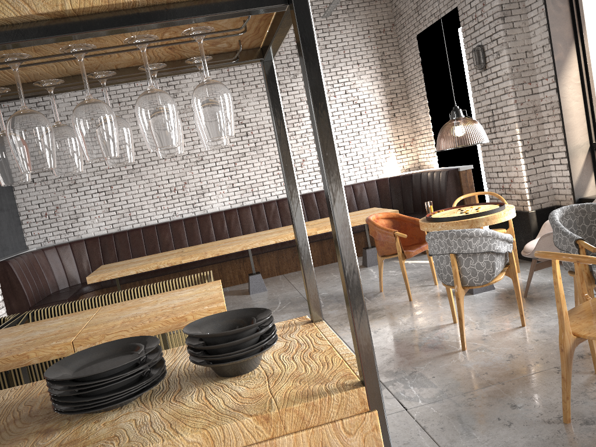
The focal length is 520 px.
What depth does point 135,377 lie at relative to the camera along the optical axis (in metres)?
1.39

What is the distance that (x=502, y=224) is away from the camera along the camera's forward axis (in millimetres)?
6432

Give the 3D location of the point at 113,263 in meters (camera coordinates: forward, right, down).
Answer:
(7.26, -2.60, 0.72)

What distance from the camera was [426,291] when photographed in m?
5.61

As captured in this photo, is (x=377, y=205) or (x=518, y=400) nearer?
(x=518, y=400)

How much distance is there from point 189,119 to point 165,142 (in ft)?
25.2

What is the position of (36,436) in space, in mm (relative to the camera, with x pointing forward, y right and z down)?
(1283, -651, 555)

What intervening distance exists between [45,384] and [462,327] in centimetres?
302

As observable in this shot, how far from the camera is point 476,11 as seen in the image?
611cm

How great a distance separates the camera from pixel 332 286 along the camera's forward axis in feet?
21.9

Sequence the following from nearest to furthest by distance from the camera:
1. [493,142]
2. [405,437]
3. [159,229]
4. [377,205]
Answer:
[405,437] → [493,142] → [159,229] → [377,205]

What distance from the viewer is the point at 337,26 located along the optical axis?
29.6ft

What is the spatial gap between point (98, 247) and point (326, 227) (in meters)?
3.67

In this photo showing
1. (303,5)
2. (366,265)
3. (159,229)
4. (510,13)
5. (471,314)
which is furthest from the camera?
(159,229)

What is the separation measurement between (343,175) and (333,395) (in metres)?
8.09

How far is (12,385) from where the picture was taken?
16.2ft

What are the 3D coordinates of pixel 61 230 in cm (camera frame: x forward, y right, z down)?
(837, -384, 29)

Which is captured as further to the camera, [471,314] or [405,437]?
[471,314]

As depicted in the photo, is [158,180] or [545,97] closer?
[545,97]

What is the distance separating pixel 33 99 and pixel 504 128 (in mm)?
7005

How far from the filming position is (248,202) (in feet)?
29.2

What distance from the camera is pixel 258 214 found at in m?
8.44

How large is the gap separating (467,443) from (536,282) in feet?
9.68
